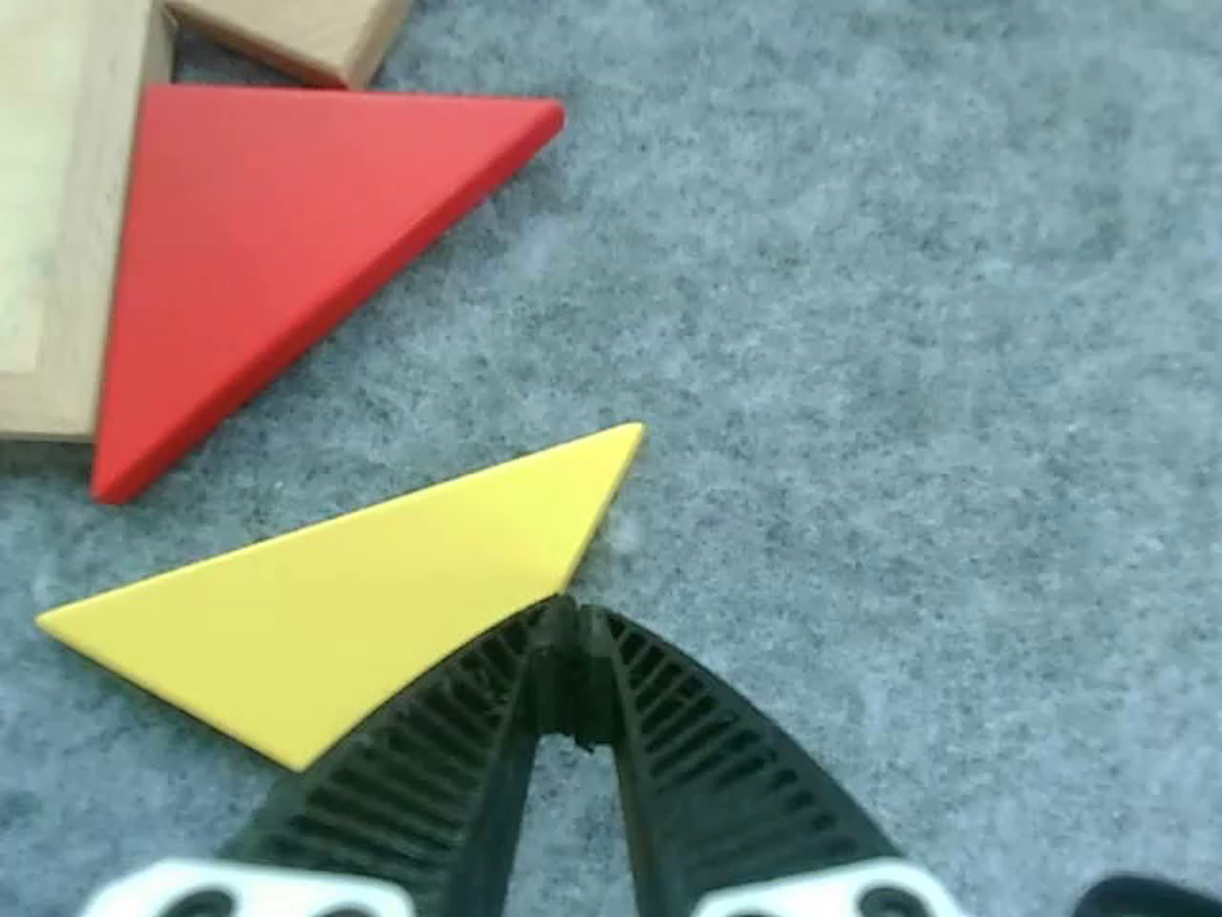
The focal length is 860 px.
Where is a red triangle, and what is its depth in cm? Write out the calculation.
Pixel: (277, 201)
Endpoints: (149, 91), (342, 318)
Apparent span = √((342 - 149)² + (318 - 91)²) = 298 px
Physical span ≈ 4.7 cm
Distance from the camera = focal length × physical span / apparent span = 860 × 4.7 / 298 = 13.6 cm
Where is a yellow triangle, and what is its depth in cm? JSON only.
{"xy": [277, 639], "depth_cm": 12.3}
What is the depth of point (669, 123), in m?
0.144
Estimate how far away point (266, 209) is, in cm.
13.3
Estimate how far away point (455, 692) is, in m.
0.099
